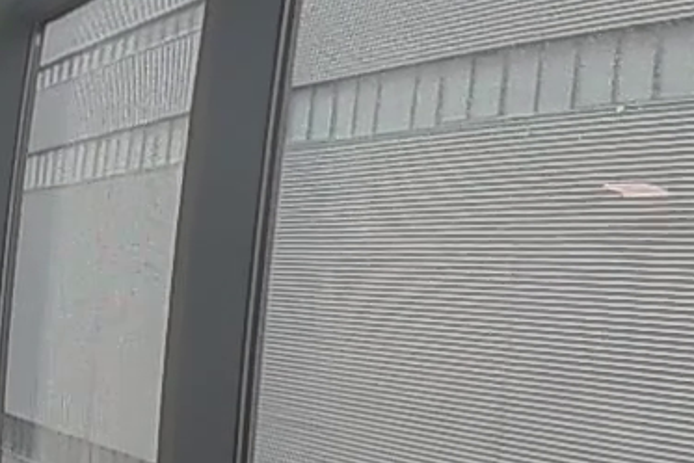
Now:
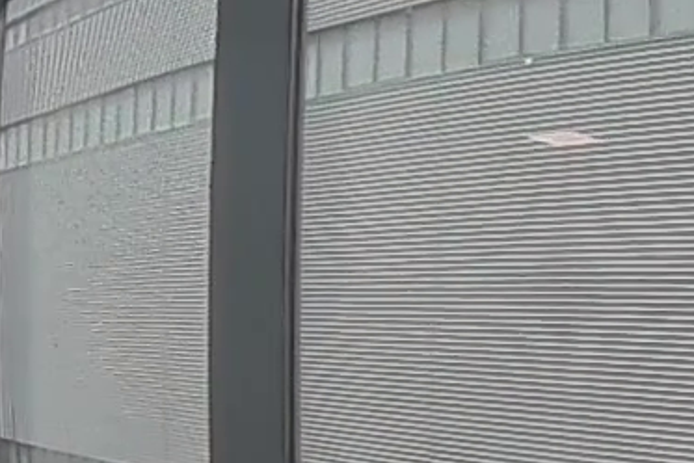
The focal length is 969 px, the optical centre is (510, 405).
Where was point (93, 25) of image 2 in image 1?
[135, 53]
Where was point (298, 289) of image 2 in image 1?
[258, 344]
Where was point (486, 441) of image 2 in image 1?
out of view
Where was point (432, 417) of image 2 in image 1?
out of view
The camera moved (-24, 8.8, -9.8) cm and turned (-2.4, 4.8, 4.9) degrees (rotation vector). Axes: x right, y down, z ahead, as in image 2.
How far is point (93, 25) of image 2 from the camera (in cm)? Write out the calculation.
In image 1: (135, 53)
Lens distortion: too large to triangulate
Estimated depth ≈ 236.8 cm
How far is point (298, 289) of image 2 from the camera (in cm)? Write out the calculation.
In image 1: (258, 344)
Lens distortion: small
Corrected for the turn = (258, 344) rotated by (2.4, -4.8, -4.9) degrees = (162, 327)
Parallax in x = 162 - 298 = -136 px
Pixels from centre = 162 - 510 = -348 px
Depth = (focal length · move right - pixels from centre · move ahead) / parallax = (969 · (-24) - (-348) · (-9.8)) / (-136) = (-23256 - 3410.4) / (-136) = -26666.4 / (-136) = 196.1 cm
